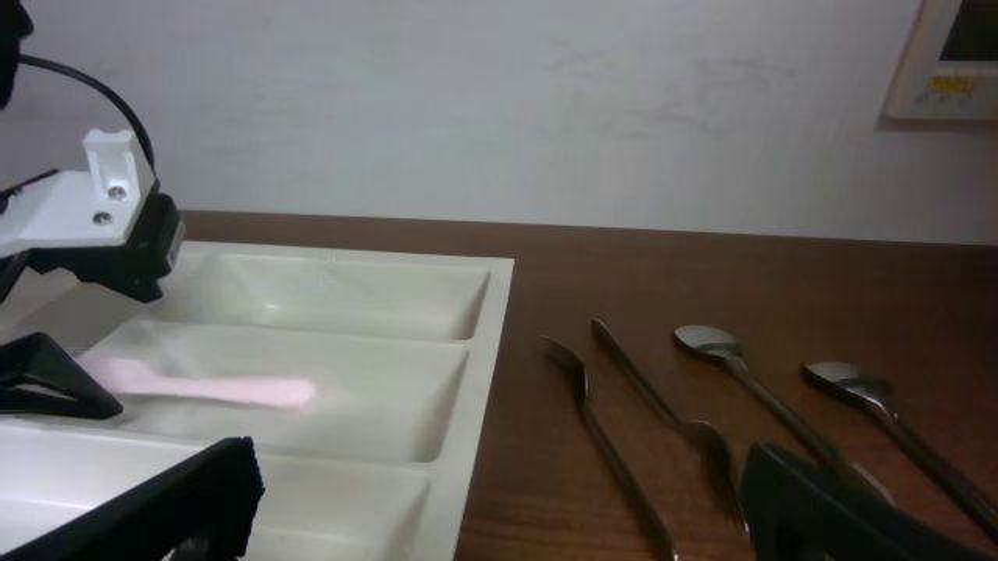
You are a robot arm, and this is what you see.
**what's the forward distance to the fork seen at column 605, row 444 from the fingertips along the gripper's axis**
About 17 centimeters.

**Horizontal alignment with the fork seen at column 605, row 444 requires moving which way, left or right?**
Easy: right.

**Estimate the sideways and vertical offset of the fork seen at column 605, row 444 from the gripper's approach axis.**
Go 7 centimeters to the right and 16 centimeters down.

